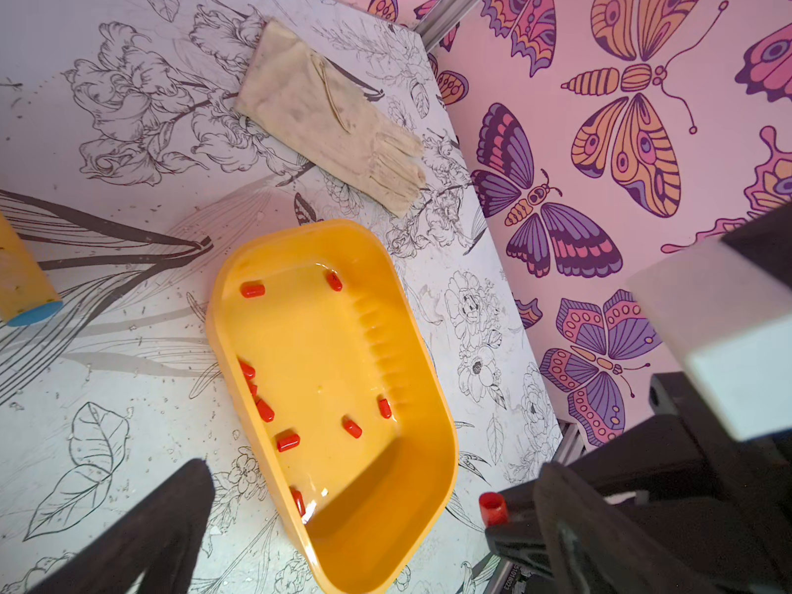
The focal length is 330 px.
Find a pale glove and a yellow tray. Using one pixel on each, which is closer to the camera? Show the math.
Pale glove: pixel (298, 97), depth ≈ 36.3 cm
Yellow tray: pixel (334, 347), depth ≈ 32.3 cm
Depths: 32.3 < 36.3
Answer: yellow tray
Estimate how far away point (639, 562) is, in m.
0.063
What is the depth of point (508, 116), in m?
0.575
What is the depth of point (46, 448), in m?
0.187
